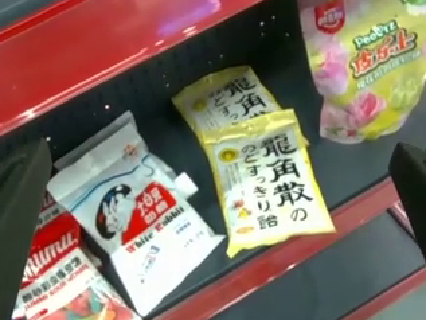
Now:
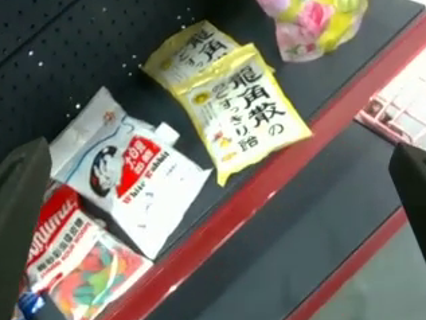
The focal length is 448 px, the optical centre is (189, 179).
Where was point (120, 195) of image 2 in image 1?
[124, 242]
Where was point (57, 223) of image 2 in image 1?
[52, 255]
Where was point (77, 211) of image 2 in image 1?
[76, 249]
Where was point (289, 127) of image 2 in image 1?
[313, 215]
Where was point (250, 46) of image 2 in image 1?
[290, 111]
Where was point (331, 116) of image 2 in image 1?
[357, 212]
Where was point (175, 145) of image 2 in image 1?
[190, 199]
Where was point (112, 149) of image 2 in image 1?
[125, 189]
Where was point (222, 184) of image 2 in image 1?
[231, 256]
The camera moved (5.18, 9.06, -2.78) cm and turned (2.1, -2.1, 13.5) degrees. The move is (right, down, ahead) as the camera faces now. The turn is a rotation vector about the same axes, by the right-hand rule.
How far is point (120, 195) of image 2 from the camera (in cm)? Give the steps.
Match in image 1: (124, 242)
Lens distortion: small
Corrected for the turn = (124, 242) rotated by (-2.1, 2.1, -13.5) degrees = (159, 270)
Shift in y = 270 - 195 = 75 px
Pixels from centre = 270 - 179 = 91 px
Depth = (focal length * move down - pixels from centre * move ahead) / shift = (448 * 9.06 - 91 * (-2.78)) / 75 = (4058.88 - (-252.98)) / 75 = 4311.86 / 75 = 57.5 cm
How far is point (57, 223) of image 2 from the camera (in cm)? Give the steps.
Match in image 1: (52, 255)
Lens distortion: small
Corrected for the turn = (52, 255) rotated by (-2.1, 2.1, -13.5) degrees = (92, 299)
Shift in y = 299 - 223 = 76 px
Pixels from centre = 299 - 179 = 120 px
Depth = (focal length * move down - pixels from centre * move ahead) / shift = (448 * 9.06 - 120 * (-2.78)) / 76 = (4058.88 - (-333.6)) / 76 = 4392.48 / 76 = 57.8 cm
